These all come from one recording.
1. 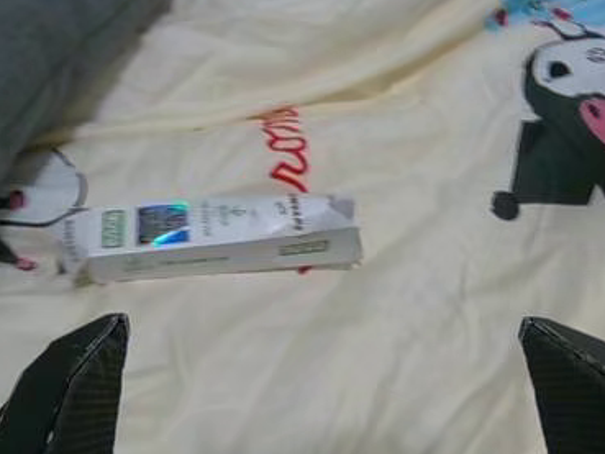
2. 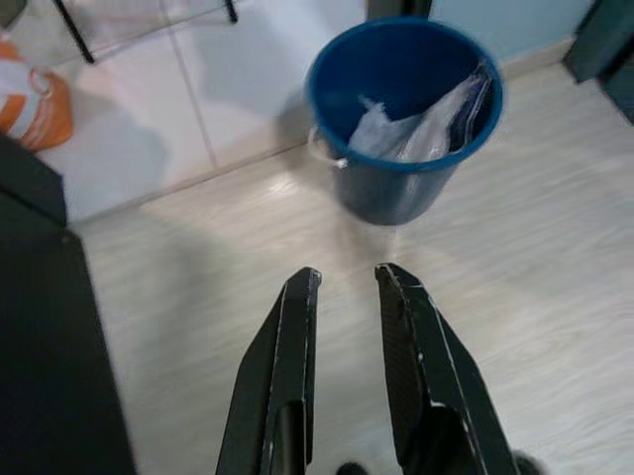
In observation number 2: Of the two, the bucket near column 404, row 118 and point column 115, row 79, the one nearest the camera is the bucket near column 404, row 118.
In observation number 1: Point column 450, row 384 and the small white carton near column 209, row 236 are 13.6 cm apart.
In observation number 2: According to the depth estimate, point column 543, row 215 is 82.9 cm from the camera.
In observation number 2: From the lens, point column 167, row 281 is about 83.6 cm away.
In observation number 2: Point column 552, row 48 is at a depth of 91.5 cm.
